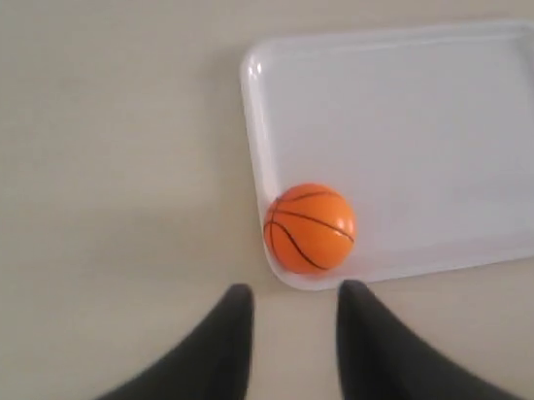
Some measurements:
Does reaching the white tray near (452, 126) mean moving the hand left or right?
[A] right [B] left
A
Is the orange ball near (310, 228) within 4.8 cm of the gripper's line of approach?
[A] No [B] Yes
B
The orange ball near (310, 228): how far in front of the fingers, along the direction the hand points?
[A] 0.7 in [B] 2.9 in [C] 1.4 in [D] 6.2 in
D
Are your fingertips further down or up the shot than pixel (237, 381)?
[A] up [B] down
A
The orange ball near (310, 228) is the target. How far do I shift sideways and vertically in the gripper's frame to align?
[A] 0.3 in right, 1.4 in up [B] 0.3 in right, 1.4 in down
B
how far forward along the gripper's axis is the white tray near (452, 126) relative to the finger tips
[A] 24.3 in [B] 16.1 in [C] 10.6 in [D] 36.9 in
C
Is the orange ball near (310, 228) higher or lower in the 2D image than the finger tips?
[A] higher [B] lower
A
